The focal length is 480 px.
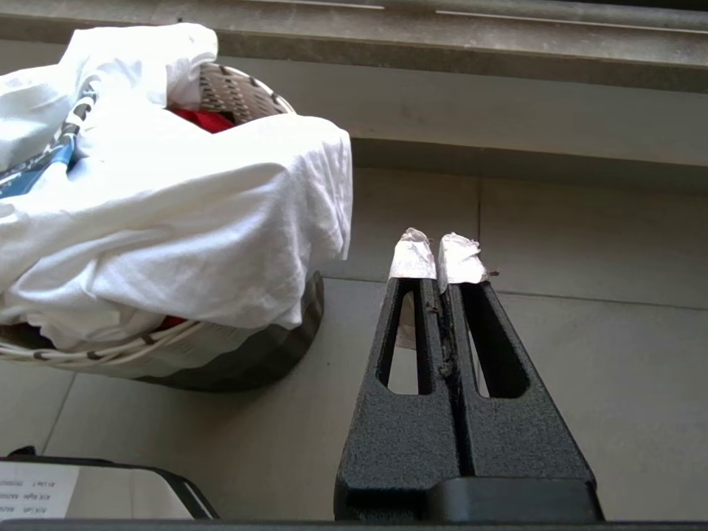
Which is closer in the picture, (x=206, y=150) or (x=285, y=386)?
(x=206, y=150)

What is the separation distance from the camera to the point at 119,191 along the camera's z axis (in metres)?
0.375

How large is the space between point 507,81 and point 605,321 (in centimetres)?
40.5

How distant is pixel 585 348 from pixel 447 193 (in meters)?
0.351

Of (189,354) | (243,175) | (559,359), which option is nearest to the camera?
(243,175)

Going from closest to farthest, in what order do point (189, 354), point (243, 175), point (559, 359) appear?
point (243, 175) → point (189, 354) → point (559, 359)

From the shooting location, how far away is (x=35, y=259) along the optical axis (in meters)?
0.390

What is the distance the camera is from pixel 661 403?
0.667 m

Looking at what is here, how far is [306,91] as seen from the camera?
31.08 inches

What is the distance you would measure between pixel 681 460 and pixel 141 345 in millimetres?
708

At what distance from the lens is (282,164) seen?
357mm

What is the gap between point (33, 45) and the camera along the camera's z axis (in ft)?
2.638

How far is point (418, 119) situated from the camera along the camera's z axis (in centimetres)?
80.0

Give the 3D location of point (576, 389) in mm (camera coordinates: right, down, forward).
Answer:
(335, 185, 687)

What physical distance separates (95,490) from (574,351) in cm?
63.4

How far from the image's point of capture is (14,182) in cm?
43.1

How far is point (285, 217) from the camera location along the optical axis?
360mm

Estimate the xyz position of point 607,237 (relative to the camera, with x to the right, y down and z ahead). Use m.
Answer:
(0.440, -0.050, 0.789)

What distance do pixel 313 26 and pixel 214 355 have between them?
0.488m

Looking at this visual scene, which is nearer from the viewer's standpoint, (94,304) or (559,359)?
(94,304)

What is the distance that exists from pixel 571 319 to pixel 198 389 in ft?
1.848

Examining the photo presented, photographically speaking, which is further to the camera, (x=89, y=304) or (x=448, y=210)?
(x=448, y=210)

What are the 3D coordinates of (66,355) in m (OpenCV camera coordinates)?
(-0.229, 0.072, 0.401)
